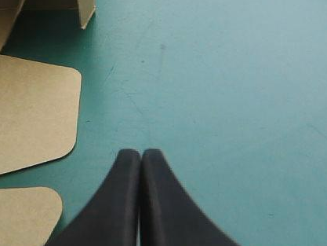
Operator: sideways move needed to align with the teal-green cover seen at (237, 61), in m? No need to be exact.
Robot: 0.11 m to the right to line up with the teal-green cover seen at (237, 61).
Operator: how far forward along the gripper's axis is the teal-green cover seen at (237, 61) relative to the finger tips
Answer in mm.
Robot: The teal-green cover seen at (237, 61) is 317 mm ahead.
